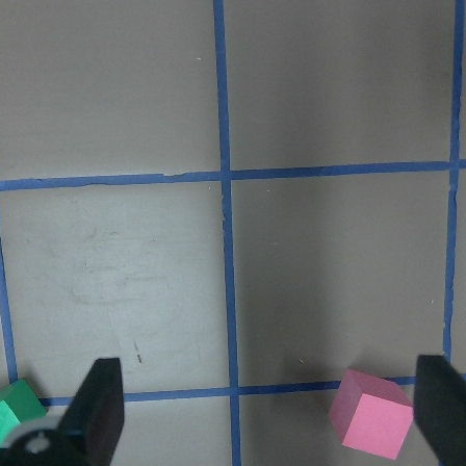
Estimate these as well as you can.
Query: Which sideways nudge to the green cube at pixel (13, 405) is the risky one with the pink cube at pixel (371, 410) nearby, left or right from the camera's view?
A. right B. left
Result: A
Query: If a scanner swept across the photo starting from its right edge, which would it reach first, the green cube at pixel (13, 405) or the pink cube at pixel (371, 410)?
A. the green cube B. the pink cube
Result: B
